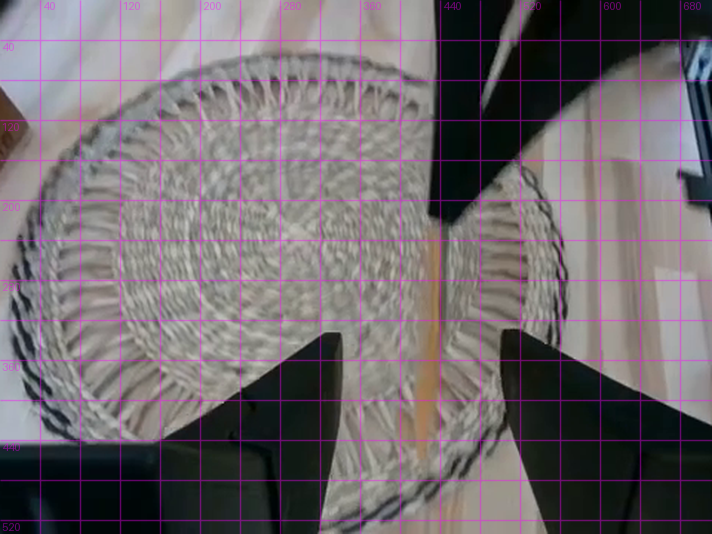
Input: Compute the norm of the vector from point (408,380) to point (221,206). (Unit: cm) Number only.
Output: 18.0
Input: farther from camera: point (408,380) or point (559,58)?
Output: point (408,380)
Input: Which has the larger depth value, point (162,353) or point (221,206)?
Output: point (221,206)
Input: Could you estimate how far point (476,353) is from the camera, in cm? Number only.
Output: 31.6
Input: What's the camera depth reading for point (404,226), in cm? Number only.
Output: 35.1
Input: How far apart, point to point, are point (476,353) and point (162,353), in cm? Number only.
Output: 20.1
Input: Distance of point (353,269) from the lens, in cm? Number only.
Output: 33.4
